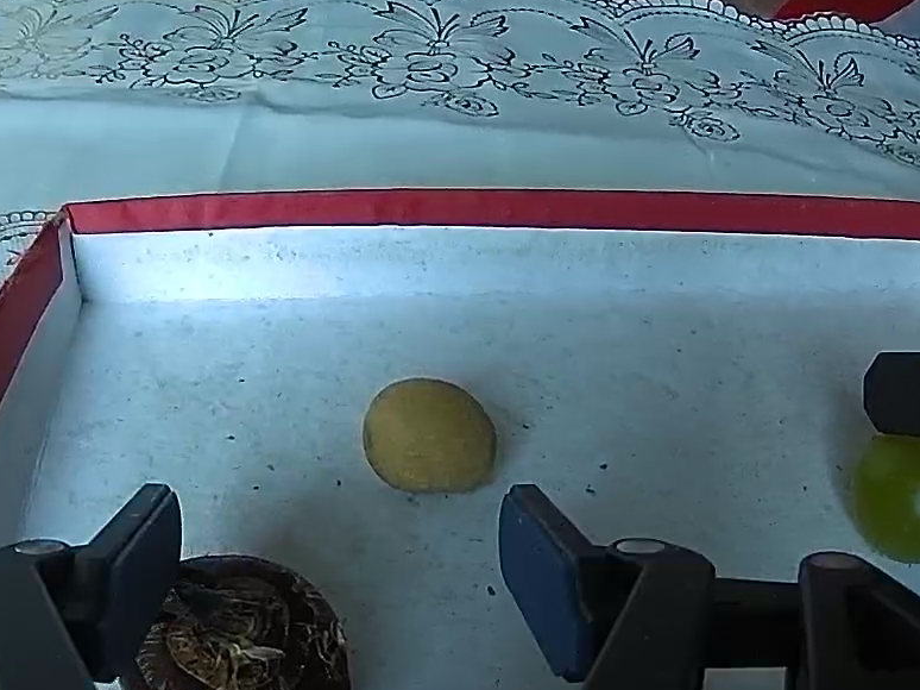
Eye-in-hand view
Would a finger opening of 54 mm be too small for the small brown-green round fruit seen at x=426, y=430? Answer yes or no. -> no
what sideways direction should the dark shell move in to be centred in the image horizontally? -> right
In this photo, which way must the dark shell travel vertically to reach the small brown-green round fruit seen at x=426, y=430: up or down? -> up
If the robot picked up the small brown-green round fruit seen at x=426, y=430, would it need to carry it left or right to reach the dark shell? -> left
